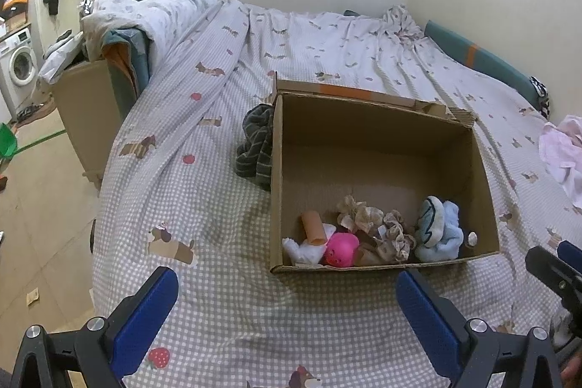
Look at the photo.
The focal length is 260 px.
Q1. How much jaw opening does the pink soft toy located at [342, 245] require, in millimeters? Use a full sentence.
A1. The pink soft toy located at [342, 245] has a width of 35 mm.

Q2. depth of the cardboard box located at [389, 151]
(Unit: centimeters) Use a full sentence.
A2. The distance from the camera to the cardboard box located at [389, 151] is 37.8 cm.

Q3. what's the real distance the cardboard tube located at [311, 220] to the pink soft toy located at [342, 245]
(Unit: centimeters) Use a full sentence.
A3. The distance from the cardboard tube located at [311, 220] to the pink soft toy located at [342, 245] is 4.9 cm.

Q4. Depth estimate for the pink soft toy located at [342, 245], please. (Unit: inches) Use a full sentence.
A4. From where the picture was taken, the pink soft toy located at [342, 245] is about 11.4 in away.

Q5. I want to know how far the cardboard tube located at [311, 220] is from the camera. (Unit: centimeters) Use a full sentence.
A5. The cardboard tube located at [311, 220] appears at a camera distance of 31.5 cm.

